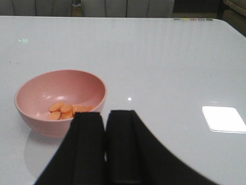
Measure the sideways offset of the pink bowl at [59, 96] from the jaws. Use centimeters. 7.6 cm left.
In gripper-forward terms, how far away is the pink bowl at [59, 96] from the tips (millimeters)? Around 274 mm.
